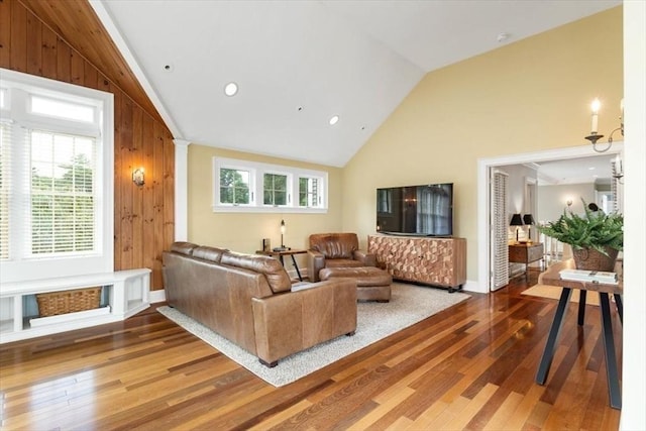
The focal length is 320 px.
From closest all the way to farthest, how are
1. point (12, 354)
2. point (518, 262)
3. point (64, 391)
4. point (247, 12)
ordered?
point (64, 391) → point (12, 354) → point (247, 12) → point (518, 262)

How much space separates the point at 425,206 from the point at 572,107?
7.79ft

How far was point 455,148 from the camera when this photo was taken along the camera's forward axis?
211 inches

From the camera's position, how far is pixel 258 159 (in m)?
5.73

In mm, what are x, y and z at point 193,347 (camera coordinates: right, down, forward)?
(-1241, 1265, 3014)

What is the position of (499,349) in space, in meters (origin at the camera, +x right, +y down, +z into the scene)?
(1.64, 1.25, 2.93)

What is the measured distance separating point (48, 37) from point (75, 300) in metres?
3.08

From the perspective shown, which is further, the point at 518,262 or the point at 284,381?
the point at 518,262

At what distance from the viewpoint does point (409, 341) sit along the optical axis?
312 cm

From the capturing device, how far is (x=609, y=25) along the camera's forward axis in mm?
3945

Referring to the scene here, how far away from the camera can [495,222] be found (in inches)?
206

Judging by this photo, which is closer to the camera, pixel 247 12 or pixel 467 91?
pixel 247 12

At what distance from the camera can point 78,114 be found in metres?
4.02

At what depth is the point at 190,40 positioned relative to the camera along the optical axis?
352 centimetres

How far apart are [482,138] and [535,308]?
2618 mm

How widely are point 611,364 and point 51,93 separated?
5935 millimetres

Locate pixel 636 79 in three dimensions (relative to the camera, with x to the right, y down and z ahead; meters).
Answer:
(1.16, -0.50, 1.17)

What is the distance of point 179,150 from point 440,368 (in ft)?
14.4

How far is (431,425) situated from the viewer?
1891mm

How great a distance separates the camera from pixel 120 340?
10.4 feet

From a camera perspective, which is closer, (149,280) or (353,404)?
(353,404)

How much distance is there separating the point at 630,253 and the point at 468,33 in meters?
4.30

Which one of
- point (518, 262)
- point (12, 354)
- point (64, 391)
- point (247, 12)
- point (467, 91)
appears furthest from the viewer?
point (518, 262)
